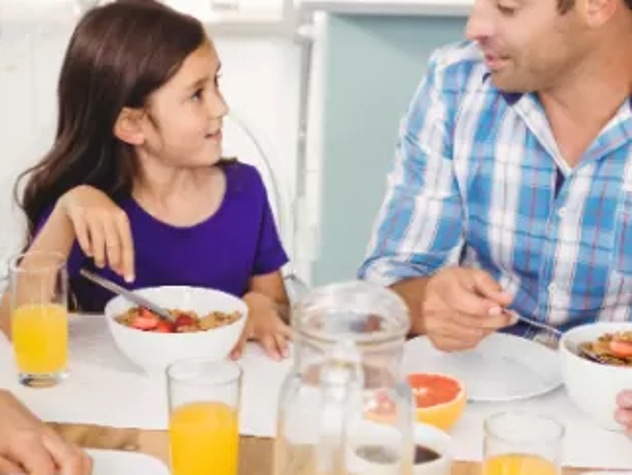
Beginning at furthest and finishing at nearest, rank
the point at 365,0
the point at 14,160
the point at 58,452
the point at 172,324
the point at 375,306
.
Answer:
the point at 14,160 > the point at 365,0 > the point at 172,324 > the point at 58,452 > the point at 375,306

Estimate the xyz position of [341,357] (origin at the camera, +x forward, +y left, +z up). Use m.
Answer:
(1.08, -0.02, -0.10)

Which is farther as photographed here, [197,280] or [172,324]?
[197,280]

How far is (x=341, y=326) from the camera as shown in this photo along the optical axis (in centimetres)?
109

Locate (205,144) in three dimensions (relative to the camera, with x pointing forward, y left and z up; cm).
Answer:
(216, 18, 15)

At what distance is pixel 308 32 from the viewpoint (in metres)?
3.85

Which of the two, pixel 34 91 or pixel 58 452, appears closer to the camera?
pixel 58 452

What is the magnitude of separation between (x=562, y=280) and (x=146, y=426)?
32.7 inches

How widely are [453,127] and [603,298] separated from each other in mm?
363

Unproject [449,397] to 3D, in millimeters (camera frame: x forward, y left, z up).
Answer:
(1516, -152, -181)

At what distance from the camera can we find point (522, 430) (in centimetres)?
118

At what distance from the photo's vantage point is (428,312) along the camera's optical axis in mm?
1721

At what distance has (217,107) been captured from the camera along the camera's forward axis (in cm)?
216

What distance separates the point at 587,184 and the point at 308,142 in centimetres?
253

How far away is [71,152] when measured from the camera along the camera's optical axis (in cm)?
217

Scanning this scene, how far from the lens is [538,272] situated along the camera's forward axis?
212 cm

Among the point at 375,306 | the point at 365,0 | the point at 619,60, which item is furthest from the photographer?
the point at 365,0

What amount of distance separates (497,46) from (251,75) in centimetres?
483

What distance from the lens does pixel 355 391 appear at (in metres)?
1.08

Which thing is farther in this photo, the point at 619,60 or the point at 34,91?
the point at 34,91

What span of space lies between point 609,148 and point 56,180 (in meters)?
0.87

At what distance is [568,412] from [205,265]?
82 centimetres

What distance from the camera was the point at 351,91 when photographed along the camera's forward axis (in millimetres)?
3710
